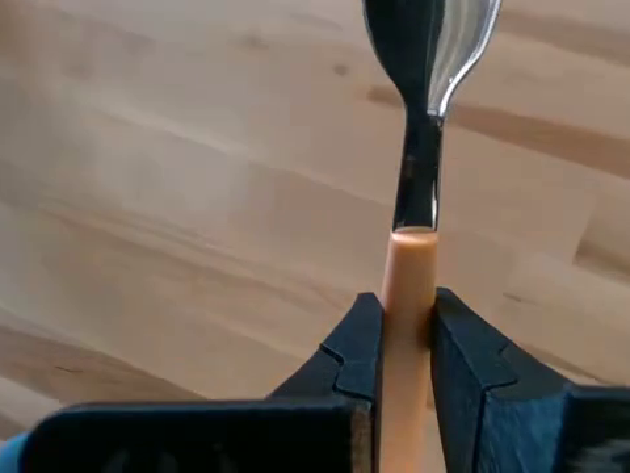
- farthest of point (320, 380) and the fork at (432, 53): the fork at (432, 53)
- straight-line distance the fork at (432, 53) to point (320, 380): 0.066 m
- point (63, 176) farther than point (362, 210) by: 0.052 m
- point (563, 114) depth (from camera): 0.176 m
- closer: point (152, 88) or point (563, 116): point (563, 116)
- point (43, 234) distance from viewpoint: 0.269 m
